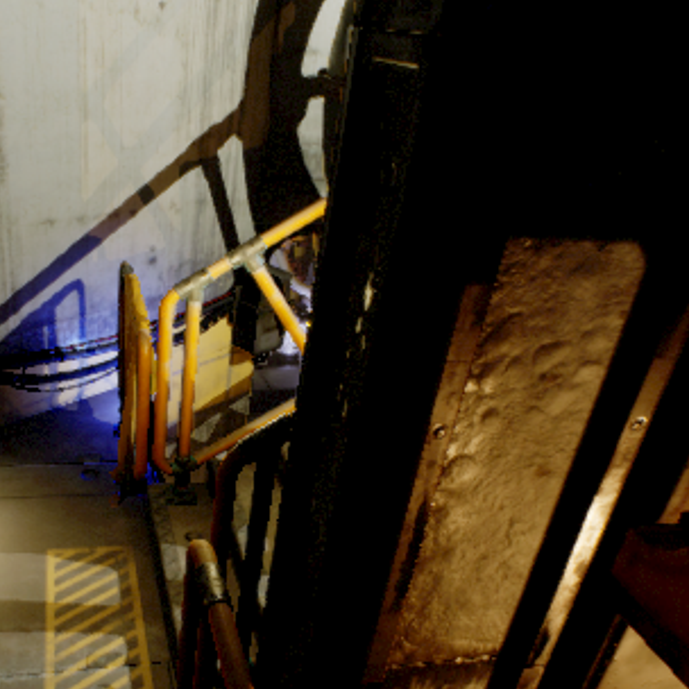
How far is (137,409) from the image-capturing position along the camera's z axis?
4.33 meters

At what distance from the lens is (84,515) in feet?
15.0

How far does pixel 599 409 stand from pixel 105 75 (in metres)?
4.74

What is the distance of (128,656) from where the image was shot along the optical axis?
11.7 feet

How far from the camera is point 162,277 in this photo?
6.45 metres

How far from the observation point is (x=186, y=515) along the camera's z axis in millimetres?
4405

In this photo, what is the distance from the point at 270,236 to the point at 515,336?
103 inches

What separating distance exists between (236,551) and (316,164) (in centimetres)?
445

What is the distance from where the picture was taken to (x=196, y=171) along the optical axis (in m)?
6.40

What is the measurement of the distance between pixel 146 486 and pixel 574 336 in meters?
3.60

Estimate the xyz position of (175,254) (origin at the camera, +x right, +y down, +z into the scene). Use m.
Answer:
(-1.55, -0.79, 6.51)

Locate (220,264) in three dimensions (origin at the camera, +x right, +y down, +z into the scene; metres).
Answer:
(-0.71, -0.43, 4.03)

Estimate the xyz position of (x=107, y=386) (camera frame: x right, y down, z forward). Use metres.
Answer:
(-2.16, 0.38, 6.29)

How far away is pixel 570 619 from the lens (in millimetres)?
2184

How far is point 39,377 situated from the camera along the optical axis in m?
5.52

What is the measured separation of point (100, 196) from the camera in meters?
5.62

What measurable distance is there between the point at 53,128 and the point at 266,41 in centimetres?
231

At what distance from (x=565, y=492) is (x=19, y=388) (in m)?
4.68
